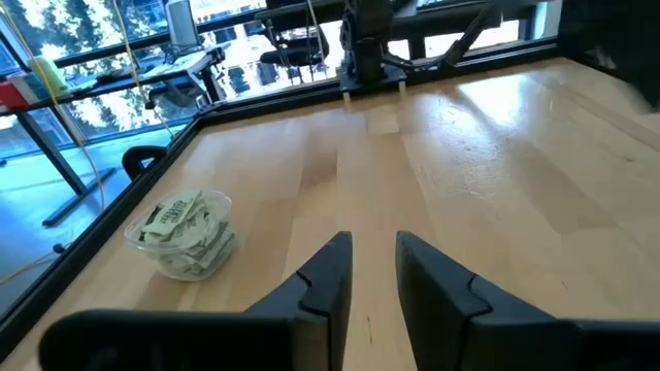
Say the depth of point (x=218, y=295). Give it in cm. 29.5 centimetres
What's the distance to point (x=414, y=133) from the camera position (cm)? 48.3 centimetres
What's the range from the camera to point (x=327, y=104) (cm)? 65.9 centimetres
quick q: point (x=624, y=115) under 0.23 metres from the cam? No
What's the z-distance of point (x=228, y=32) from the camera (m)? 2.952 metres
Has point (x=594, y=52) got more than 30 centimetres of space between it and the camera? Yes
